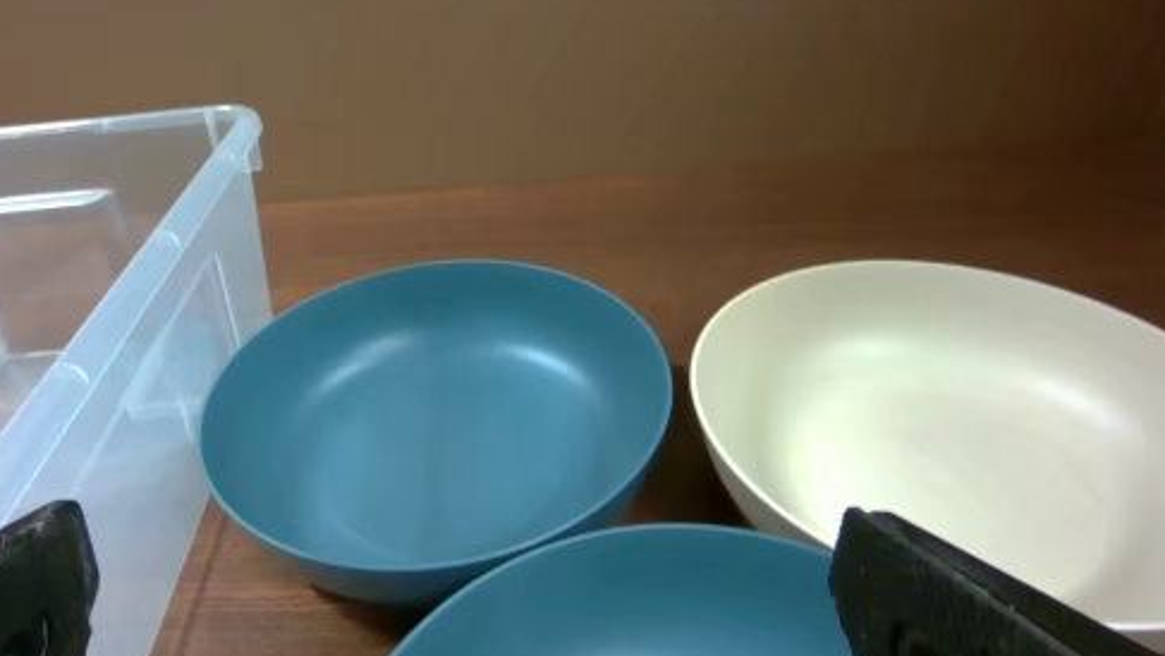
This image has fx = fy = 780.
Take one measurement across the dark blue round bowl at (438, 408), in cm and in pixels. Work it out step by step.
Real size ≈ 19.1 cm
Edge pixels: (231, 513), (648, 325)
Size in the image = √((648 - 231)² + (513 - 325)²) = 457 px
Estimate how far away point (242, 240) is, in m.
0.374
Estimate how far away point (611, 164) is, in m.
0.616
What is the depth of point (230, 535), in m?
0.325
